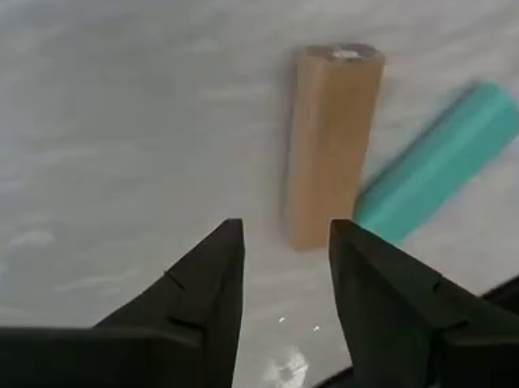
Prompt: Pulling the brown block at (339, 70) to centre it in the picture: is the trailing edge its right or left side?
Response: right

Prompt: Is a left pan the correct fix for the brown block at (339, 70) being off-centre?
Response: no

